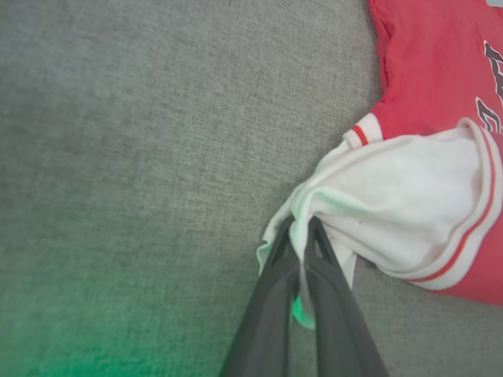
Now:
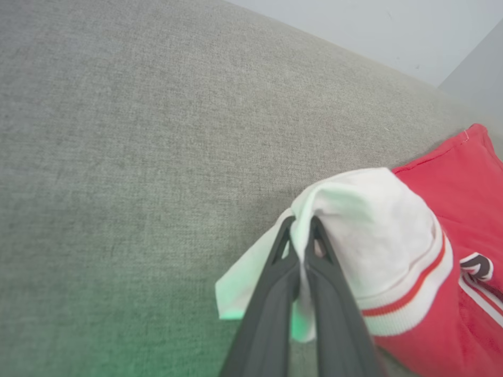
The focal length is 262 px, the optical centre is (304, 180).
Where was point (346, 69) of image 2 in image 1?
out of view
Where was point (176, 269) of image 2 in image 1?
[286, 44]
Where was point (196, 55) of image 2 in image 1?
out of view
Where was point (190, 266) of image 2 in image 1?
[299, 47]
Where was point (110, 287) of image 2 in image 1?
[227, 32]
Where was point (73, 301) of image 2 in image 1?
[193, 29]
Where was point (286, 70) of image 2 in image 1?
out of view
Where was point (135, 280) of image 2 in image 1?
[249, 36]
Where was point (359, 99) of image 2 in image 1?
out of view
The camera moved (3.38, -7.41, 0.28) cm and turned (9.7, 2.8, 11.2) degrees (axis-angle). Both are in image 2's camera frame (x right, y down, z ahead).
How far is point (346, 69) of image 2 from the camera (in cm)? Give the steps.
Same point in image 1: out of view, so can't triangulate
Estimated depth ~ 27.8 cm
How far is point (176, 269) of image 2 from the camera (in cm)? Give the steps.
Same point in image 1: (286, 44)
Lens distortion: small
Corrected for the turn = (286, 44) rotated by (-9.7, -2.8, -11.2) degrees = (254, 102)
Parallax in y = 102 - 269 = -167 px
Pixels from centre = 102 - 180 = -78 px
Depth = (focal length * move down - pixels from centre * move ahead) / parallax = (262 * (-7.41) - (-78) * 0.28) / (-167) = (-1941.42 - (-21.84)) / (-167) = -1919.58 / (-167) = 11.5 cm
